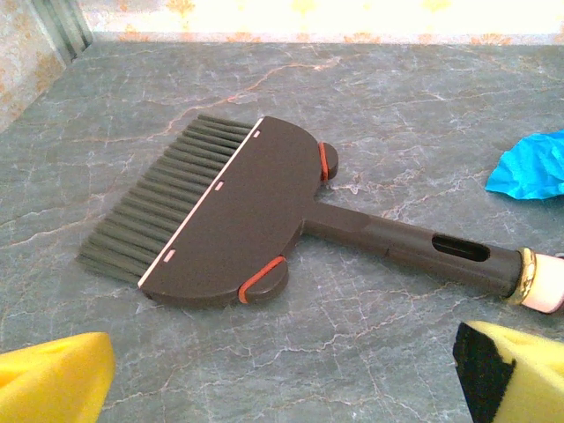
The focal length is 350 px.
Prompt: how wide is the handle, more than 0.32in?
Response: yes

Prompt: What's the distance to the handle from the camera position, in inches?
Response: 6.5in

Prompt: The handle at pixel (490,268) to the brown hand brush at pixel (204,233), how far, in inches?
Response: 5.7in

